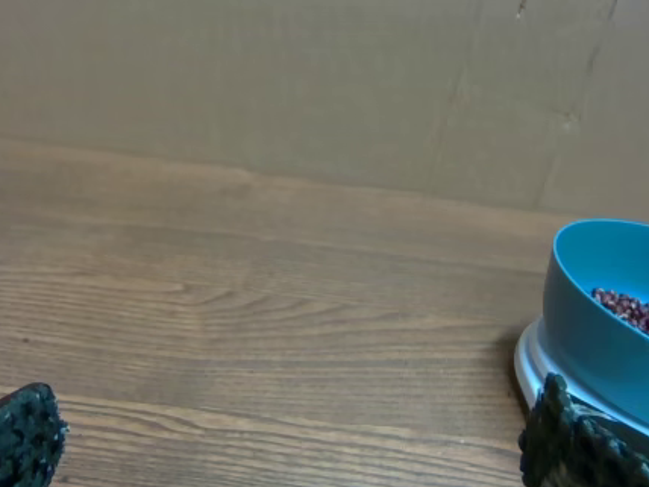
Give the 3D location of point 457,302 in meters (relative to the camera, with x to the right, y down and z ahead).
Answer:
(0.115, 0.051, 0.435)

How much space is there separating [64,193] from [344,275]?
0.295 metres

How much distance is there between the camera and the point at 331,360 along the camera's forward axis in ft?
1.142

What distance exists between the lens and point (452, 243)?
0.528 metres

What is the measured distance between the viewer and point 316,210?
540 mm

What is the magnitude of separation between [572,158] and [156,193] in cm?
50.1

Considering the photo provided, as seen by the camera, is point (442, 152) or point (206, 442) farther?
point (442, 152)

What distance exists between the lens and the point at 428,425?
1.032ft

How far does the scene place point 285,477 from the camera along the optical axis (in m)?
0.267

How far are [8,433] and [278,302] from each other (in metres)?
0.316

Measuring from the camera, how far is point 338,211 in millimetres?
549

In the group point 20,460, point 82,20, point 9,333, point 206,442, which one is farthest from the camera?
point 82,20

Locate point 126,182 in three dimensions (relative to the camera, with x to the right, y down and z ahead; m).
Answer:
(-0.216, -0.066, 0.526)

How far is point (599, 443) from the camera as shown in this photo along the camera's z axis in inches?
3.11

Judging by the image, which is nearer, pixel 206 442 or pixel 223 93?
pixel 206 442

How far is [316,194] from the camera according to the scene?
22.63 inches

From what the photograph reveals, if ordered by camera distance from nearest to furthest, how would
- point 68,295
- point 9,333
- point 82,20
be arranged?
point 9,333
point 68,295
point 82,20

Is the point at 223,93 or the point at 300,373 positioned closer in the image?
the point at 300,373

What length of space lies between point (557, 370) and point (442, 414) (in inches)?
3.08

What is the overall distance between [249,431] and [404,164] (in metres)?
0.419

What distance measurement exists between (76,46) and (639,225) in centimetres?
57.9

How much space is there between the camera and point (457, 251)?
513 mm

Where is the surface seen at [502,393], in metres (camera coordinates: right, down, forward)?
(0.124, 0.105, 0.350)
